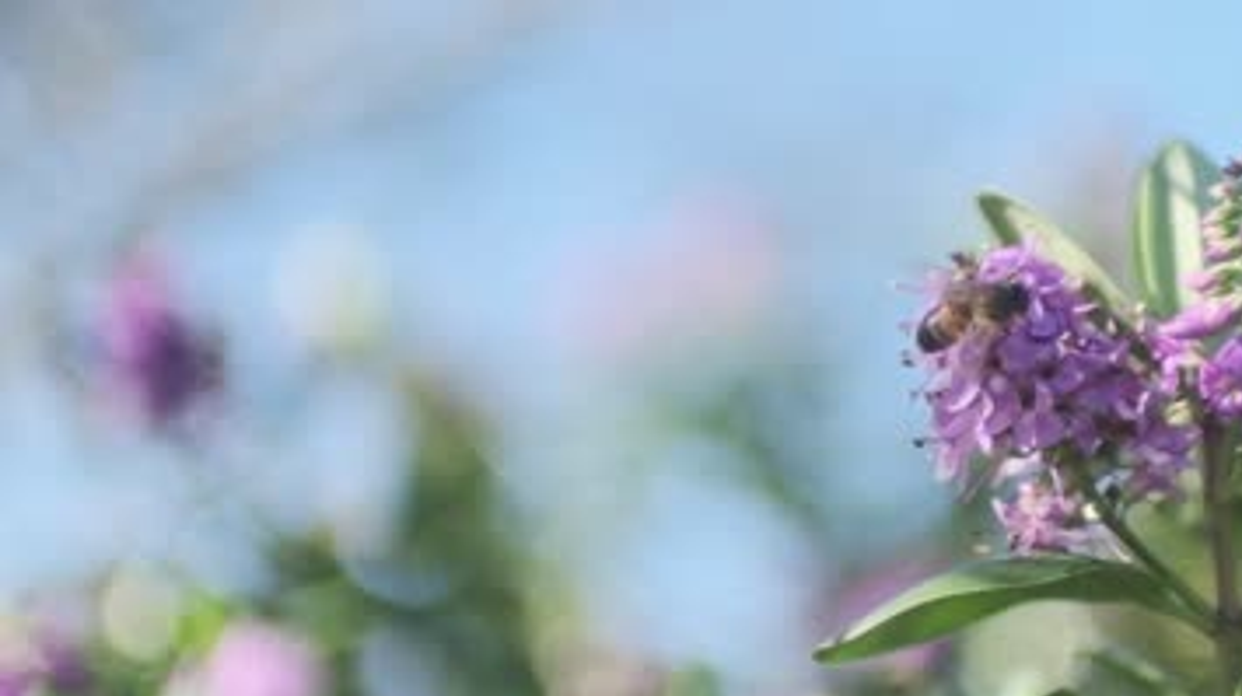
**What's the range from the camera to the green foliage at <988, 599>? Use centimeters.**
48.1 cm

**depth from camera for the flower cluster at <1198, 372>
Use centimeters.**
48.4 cm

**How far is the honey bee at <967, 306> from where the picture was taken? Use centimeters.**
48.6 cm

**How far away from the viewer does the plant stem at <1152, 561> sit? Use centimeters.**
48.7 cm

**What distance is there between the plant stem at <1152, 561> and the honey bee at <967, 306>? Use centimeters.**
3.9 cm

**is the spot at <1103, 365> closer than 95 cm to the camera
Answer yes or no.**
yes

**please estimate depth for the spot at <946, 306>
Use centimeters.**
48.9 cm

